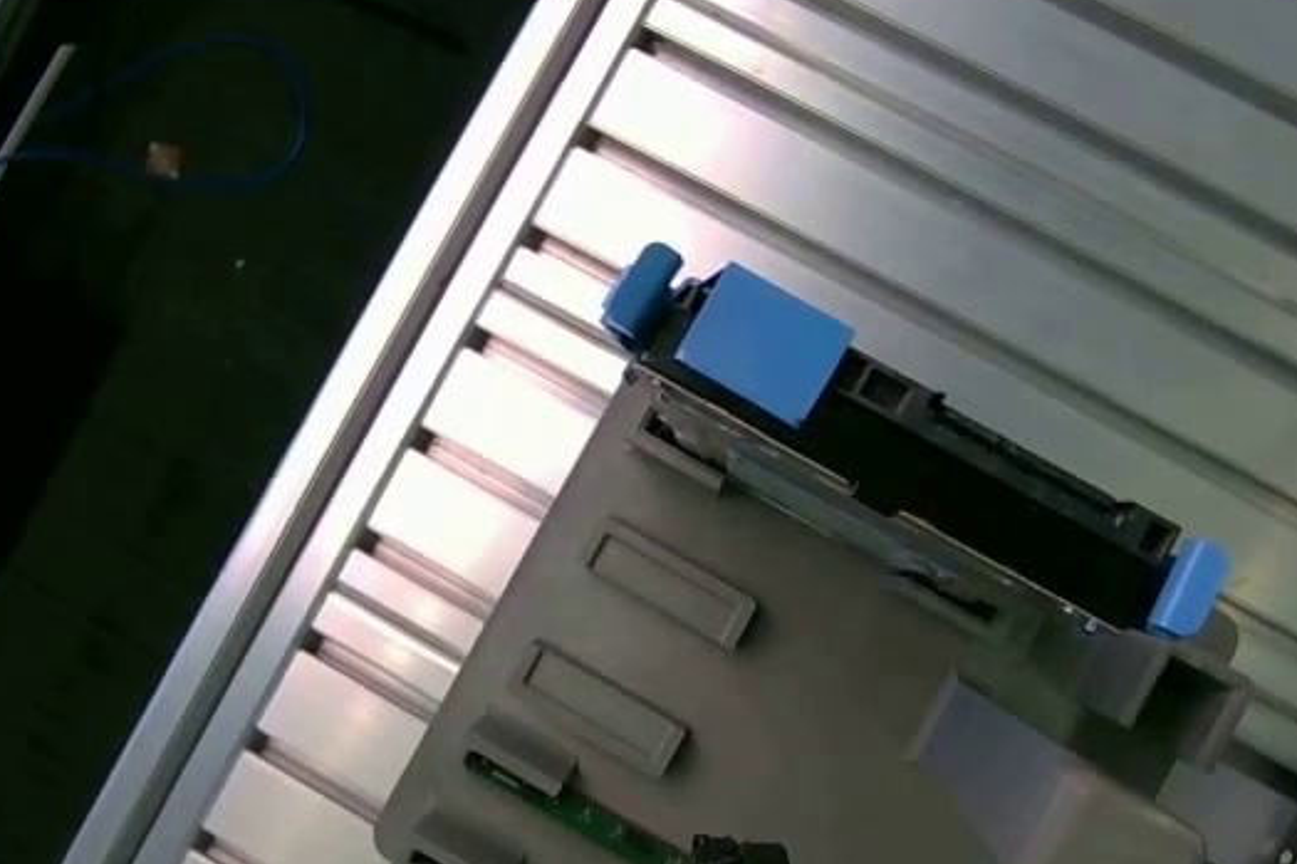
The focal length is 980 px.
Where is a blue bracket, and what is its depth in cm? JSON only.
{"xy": [1201, 570], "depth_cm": 16.4}
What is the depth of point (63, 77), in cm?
117.8
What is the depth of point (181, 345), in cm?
118.1
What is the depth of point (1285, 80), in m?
0.321
